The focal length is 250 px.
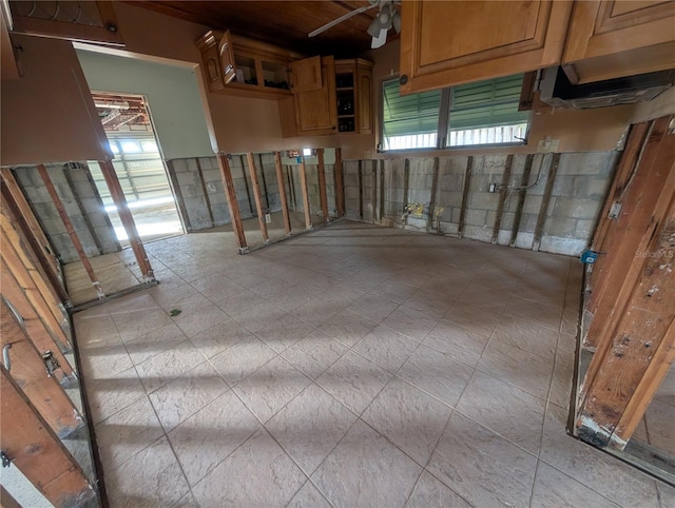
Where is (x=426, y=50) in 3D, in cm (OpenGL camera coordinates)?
(38, 87, -108)

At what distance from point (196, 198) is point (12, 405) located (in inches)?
186

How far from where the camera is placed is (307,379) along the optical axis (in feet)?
5.15

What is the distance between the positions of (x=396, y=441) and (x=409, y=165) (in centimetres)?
356

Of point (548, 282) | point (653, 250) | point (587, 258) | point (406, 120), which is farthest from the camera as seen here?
point (406, 120)

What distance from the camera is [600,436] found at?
112cm

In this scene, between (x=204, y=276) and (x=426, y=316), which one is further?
(x=204, y=276)

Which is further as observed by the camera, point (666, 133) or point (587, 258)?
point (587, 258)

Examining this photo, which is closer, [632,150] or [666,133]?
[666,133]

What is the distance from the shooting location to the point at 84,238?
385 cm

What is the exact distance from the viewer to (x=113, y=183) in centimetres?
247

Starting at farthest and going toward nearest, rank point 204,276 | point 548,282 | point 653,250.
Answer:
1. point 204,276
2. point 548,282
3. point 653,250

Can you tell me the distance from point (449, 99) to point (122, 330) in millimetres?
4377

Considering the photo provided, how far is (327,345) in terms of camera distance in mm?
1845

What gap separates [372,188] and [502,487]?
3952mm

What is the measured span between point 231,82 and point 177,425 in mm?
3209

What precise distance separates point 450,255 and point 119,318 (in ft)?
11.8

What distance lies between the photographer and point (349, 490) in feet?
3.43

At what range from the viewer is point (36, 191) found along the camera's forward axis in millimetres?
3428

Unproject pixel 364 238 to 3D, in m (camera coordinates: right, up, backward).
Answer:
(0.42, 0.24, -3.97)

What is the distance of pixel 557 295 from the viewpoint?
2.23m

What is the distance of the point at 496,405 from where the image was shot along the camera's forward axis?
4.45 feet

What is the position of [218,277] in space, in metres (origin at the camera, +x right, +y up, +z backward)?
(-1.41, -0.28, -3.00)
